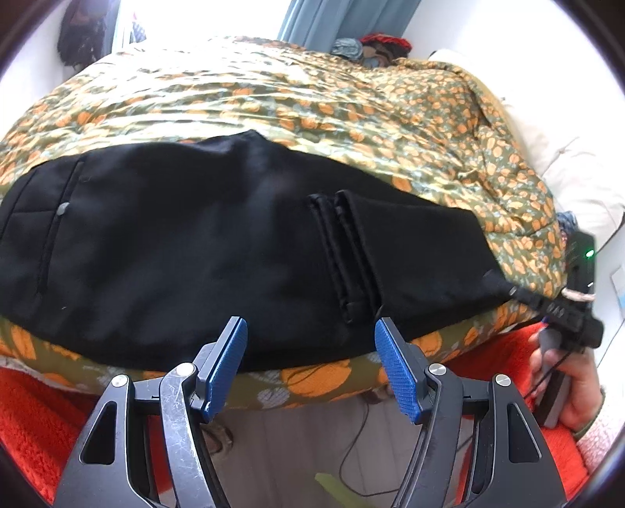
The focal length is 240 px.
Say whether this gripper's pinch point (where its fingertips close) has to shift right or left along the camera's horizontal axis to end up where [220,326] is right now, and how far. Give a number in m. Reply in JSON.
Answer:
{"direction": "left", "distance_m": 0.056}

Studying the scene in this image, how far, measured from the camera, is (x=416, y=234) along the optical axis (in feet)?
0.892

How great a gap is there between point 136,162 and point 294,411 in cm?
62.3

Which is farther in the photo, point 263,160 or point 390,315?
point 263,160

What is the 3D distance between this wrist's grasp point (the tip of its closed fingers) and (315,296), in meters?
0.051

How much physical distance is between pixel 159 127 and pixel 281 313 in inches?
12.66

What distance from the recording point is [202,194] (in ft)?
0.617

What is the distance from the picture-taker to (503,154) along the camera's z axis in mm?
610

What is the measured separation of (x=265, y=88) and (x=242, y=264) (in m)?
0.473

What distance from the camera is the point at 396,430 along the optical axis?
563mm

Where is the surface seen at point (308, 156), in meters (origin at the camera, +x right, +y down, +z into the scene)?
(0.000, -0.123, 0.273)

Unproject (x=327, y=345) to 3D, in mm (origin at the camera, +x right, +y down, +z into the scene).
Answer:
(13, 63, 167)

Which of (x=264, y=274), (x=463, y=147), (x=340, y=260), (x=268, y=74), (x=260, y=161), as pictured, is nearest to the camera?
(x=264, y=274)

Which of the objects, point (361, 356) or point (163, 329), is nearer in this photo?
point (163, 329)

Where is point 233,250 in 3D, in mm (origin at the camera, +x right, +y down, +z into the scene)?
(-56, -6, 172)

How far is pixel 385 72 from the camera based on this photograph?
3.396 ft

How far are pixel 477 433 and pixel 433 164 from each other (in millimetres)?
611

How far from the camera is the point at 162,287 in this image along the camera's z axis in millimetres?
138

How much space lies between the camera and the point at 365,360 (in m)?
0.181

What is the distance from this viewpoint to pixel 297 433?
50.1cm

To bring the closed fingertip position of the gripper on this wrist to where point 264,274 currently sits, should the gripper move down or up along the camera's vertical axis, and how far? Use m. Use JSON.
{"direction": "up", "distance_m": 0.023}

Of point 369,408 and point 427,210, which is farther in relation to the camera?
point 369,408

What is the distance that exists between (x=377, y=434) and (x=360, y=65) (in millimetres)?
1984

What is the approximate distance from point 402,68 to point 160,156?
1777 mm

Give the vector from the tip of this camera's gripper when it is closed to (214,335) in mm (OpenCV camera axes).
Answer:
(-59, 13, 7)

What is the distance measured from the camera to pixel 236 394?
139 mm

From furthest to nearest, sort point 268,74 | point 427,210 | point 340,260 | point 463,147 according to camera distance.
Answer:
point 463,147, point 268,74, point 427,210, point 340,260
